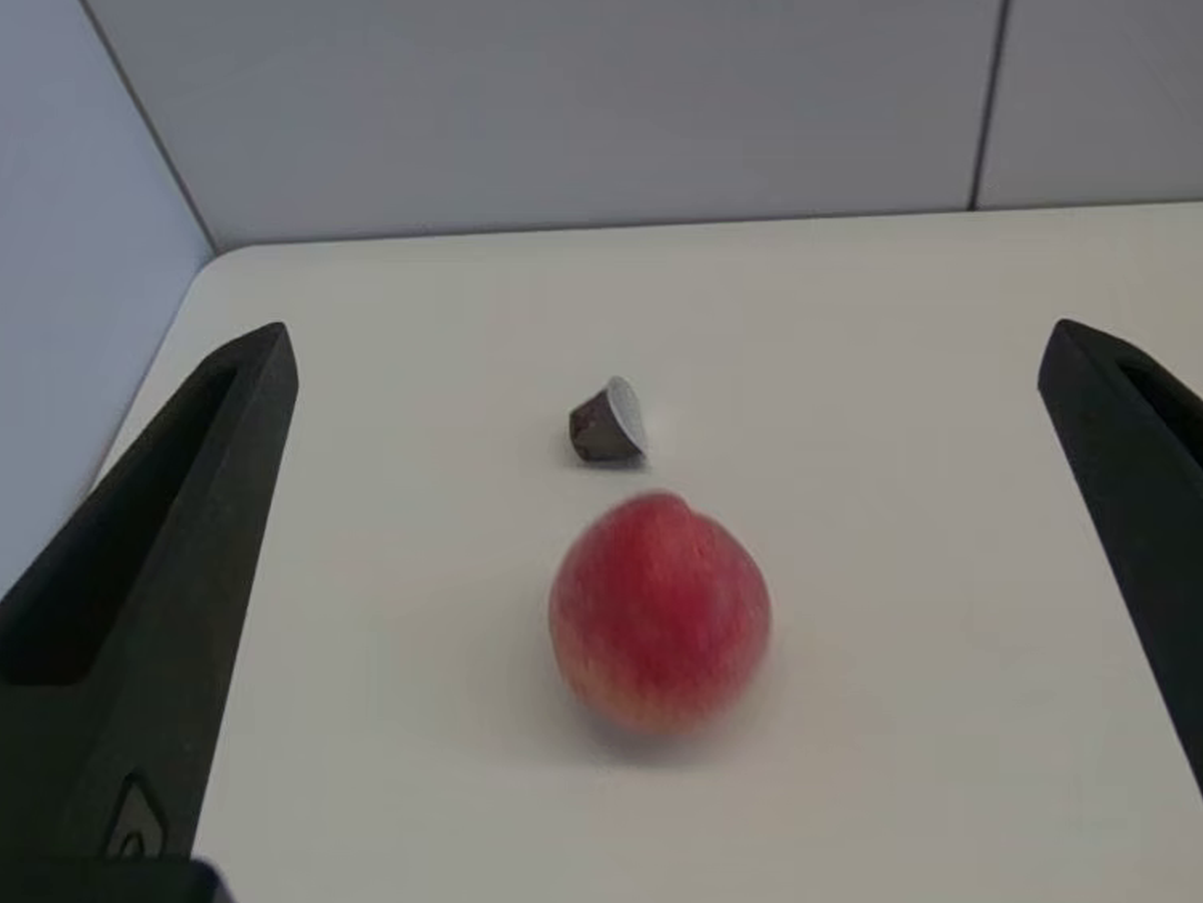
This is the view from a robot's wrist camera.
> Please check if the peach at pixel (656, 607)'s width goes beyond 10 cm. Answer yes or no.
no
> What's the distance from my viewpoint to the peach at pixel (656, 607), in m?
0.318
